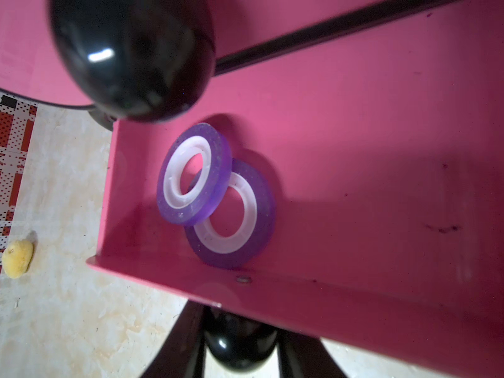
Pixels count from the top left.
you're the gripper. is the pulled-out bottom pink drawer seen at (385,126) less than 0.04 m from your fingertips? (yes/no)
no
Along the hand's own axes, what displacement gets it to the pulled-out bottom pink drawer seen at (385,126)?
0.056 m to the right; 0.070 m up; 0.021 m forward
